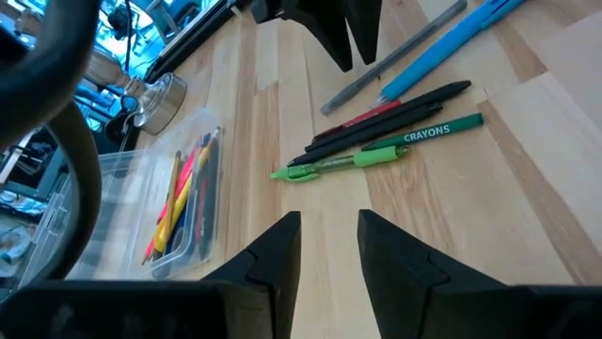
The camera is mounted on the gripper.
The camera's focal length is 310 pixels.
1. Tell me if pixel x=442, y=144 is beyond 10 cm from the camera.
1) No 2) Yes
2) Yes
